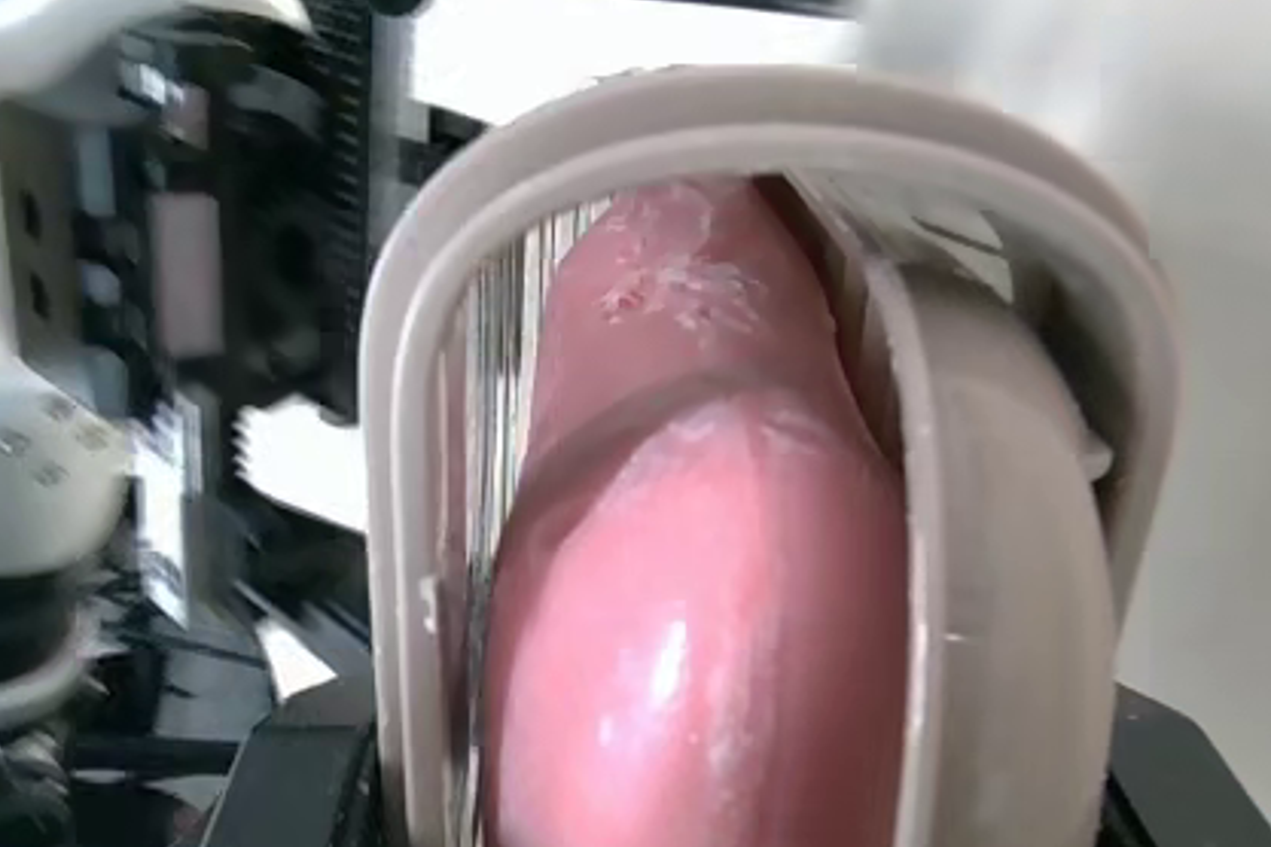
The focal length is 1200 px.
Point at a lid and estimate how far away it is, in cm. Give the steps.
Position in the image: (986, 272)
Endpoints: (370, 567), (1111, 660)
Apparent size = √((1111 - 370)² + (660 - 567)²) = 747 px
True size ≈ 3.9 cm
Distance from the camera = focal length × true size / apparent size = 1200 × 3.9 / 747 = 6.3 cm
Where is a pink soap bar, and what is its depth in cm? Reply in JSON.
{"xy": [702, 571], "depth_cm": 5.7}
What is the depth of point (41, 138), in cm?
14.8
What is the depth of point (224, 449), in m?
0.177
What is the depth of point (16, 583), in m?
0.286
